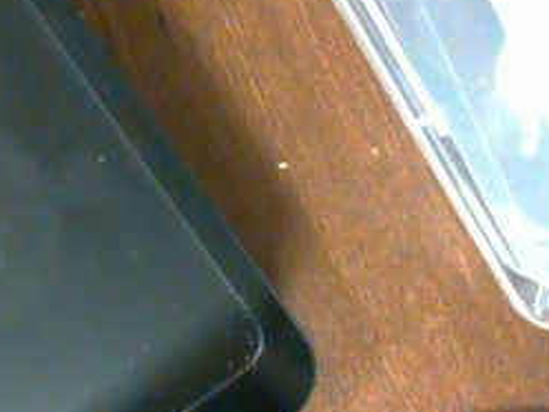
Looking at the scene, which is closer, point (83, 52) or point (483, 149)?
point (83, 52)

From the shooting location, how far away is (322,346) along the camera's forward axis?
322 millimetres

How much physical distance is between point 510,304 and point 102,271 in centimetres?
18.6

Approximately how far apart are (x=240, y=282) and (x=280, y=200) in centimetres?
3.8

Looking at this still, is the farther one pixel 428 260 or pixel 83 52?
pixel 428 260

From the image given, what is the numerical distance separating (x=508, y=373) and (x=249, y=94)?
0.179 m

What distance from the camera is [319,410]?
1.068ft

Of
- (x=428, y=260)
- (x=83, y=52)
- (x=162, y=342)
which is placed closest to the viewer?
(x=83, y=52)

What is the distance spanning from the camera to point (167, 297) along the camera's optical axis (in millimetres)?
297

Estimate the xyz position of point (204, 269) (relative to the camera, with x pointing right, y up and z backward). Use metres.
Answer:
(-0.030, -0.027, -0.300)

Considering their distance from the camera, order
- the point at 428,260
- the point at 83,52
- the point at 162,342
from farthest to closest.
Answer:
the point at 428,260, the point at 162,342, the point at 83,52

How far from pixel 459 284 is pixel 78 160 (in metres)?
0.177

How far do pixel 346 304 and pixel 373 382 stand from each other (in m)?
0.040

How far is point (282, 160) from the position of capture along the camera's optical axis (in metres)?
0.306

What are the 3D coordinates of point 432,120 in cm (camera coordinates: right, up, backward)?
(6.4, 3.4, -31.8)

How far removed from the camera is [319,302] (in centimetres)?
31.9

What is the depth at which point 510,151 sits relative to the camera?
32.8 cm

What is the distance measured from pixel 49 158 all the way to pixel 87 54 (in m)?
0.043

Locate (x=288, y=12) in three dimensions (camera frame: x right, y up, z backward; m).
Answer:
(0.004, 0.076, -0.299)

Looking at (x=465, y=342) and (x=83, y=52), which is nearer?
(x=83, y=52)

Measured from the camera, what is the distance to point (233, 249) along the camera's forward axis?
11.54 inches

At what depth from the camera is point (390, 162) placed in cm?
32.0

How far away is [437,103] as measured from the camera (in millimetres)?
316
